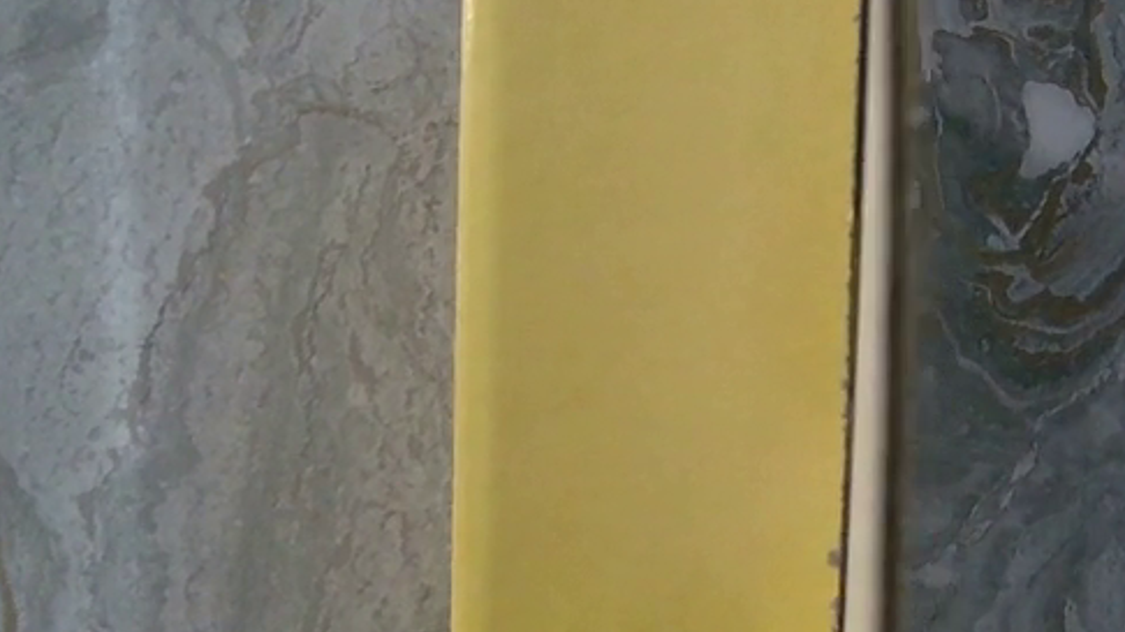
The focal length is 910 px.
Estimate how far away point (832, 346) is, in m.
0.060
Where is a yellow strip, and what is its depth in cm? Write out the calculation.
Location: (660, 98)
Edges: (459, 367), (843, 379)
Size in the image = sqrt((843 - 459)^2 + (379 - 367)^2) = 384 px
Actual size ≈ 2.6 cm
Distance from the camera = focal length * actual size / size in the image = 910 * 2.6 / 384 = 6.2 cm
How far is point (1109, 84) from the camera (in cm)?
20.5
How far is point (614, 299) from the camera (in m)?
0.061
